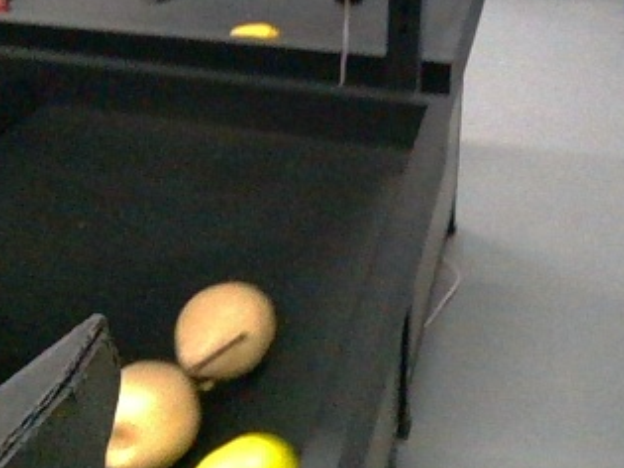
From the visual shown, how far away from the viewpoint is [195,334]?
62.3 cm

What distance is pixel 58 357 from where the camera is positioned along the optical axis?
0.091m

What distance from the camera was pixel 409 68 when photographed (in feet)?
3.103

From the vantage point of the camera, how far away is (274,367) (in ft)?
2.104

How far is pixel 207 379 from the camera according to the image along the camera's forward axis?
2.018 feet
